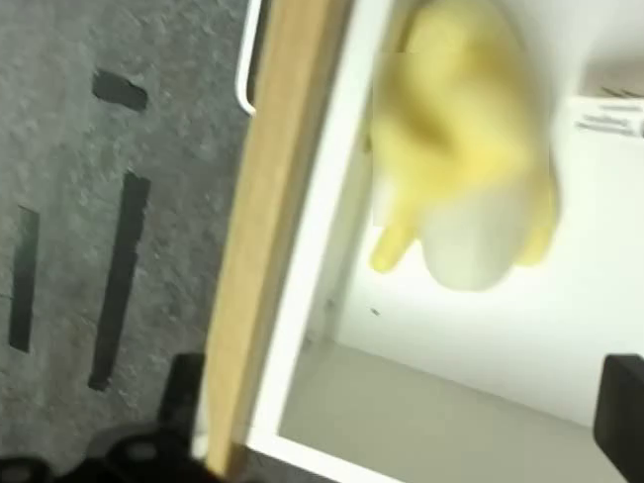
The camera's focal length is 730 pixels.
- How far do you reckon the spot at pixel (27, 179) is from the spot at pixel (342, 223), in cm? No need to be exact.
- 115 centimeters
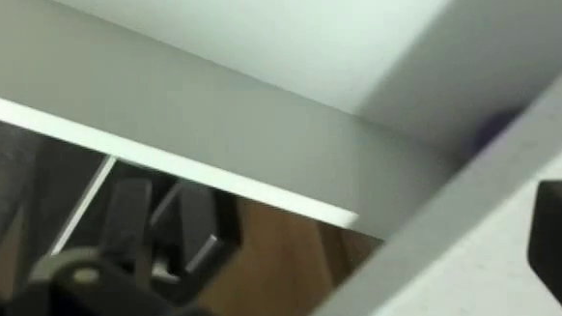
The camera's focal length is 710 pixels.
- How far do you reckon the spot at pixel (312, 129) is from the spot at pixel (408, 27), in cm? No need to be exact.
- 9 centimeters
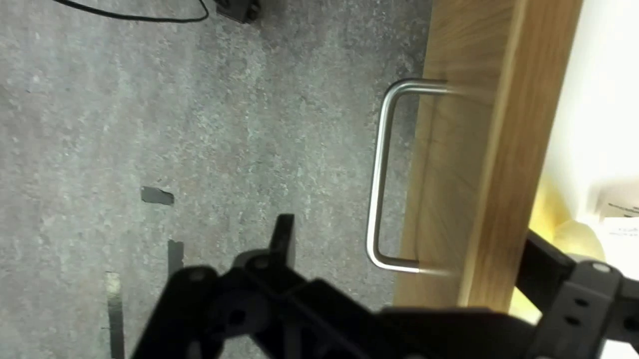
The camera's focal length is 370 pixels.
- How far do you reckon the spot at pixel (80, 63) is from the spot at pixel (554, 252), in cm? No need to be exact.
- 120 centimeters
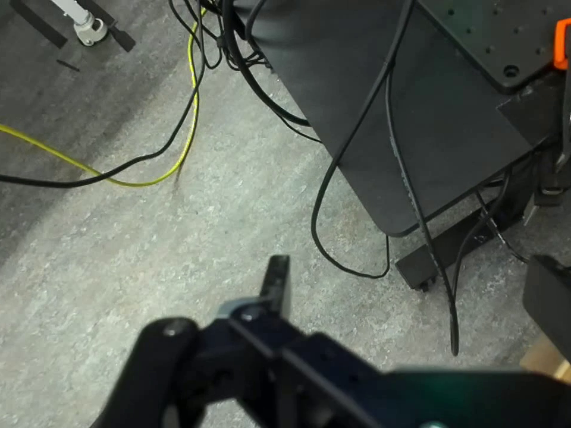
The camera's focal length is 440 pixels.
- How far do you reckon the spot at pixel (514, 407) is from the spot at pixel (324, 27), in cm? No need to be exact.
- 40 centimeters
